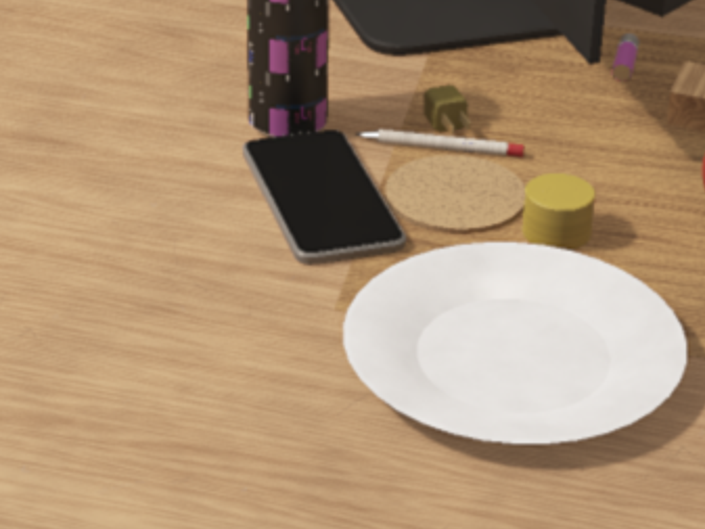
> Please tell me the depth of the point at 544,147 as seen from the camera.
It's 129.4 cm away.
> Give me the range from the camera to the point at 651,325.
It's roughly 110.1 cm from the lens.
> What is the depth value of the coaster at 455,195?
I'd estimate 123.3 cm.
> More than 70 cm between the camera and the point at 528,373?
yes
